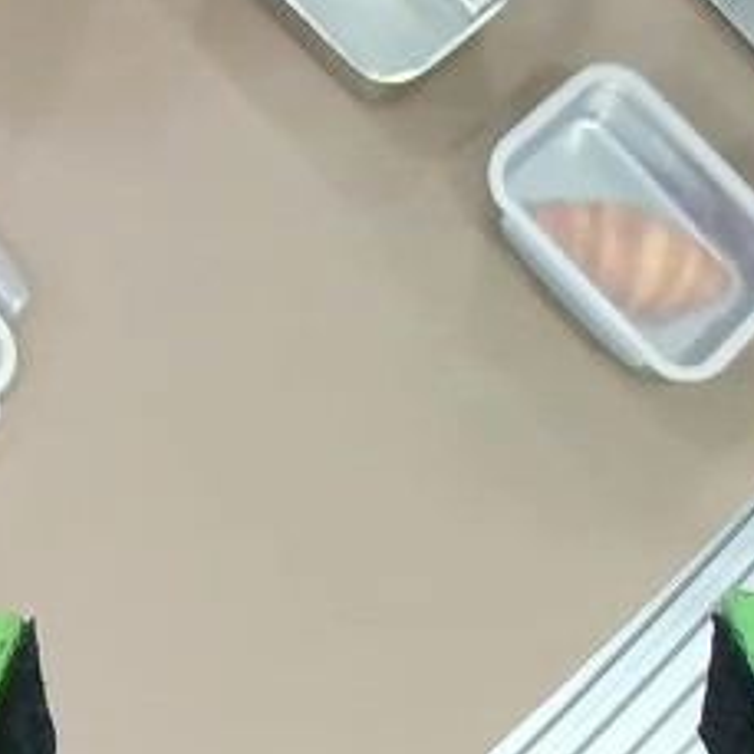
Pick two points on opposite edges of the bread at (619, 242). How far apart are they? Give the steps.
Physical span ~ 11.1 cm
Endpoints: (567, 201), (701, 308)
Span in pixels = sqrt((701 - 567)**2 + (308 - 201)**2) = 171 px
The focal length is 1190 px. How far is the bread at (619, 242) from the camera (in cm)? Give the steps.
Distance = focal length * physical span / span in pixels = 1190 * 11.1 / 171 = 77.2 cm
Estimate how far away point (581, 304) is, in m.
0.719
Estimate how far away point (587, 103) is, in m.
0.759
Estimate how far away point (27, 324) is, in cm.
70.2
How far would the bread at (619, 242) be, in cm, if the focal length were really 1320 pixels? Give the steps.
Distance = focal length * physical span / span in pixels = 1320 * 11.1 / 171 = 85.7 cm
